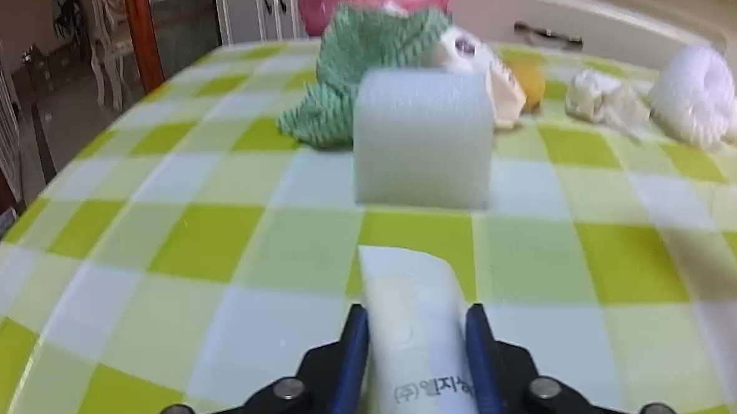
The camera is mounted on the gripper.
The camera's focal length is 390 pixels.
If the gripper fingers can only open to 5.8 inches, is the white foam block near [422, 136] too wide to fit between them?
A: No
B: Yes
A
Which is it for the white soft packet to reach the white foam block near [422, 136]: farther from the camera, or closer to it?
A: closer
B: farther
B
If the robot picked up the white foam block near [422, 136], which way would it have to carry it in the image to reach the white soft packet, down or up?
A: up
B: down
B
